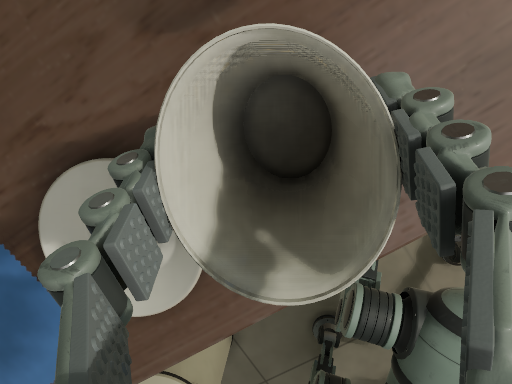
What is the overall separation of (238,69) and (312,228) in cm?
7.3

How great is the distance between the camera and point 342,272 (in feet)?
0.45

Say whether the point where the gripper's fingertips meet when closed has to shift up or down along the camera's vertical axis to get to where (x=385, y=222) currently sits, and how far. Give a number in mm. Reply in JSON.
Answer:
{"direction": "down", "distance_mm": 27}

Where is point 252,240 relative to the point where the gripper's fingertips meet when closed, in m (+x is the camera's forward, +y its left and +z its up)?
(0.019, 0.009, -0.037)

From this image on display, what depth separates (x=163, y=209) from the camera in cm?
13.4

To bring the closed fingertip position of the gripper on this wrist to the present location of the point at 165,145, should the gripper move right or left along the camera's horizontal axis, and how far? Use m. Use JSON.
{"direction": "left", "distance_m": 0.036}

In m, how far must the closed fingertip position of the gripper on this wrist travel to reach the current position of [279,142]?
0.08

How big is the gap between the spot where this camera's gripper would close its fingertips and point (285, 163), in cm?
8.7

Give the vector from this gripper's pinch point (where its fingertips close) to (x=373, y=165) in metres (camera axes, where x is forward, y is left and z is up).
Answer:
(-0.004, -0.034, -0.008)

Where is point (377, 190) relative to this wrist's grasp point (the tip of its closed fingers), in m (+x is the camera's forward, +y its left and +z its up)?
(-0.009, -0.034, -0.017)

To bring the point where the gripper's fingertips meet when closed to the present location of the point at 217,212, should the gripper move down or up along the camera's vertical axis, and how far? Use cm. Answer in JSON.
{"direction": "down", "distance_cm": 2.5}

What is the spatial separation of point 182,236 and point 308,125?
0.381ft

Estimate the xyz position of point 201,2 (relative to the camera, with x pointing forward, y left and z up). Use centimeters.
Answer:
(23.7, 3.1, 10.9)

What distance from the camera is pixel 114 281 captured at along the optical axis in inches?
4.25

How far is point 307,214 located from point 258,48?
84 millimetres

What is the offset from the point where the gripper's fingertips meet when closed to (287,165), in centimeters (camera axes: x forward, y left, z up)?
(8.7, -1.1, -0.2)

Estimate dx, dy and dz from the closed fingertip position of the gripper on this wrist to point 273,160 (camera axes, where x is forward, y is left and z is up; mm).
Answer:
(87, -3, 1)

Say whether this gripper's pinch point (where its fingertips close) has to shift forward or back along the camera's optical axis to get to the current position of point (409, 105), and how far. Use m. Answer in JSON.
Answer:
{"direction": "back", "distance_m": 0.026}

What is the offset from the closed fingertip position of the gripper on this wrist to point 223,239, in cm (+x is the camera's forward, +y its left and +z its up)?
(0.7, 1.9, -3.5)

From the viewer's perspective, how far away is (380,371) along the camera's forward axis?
129.0cm
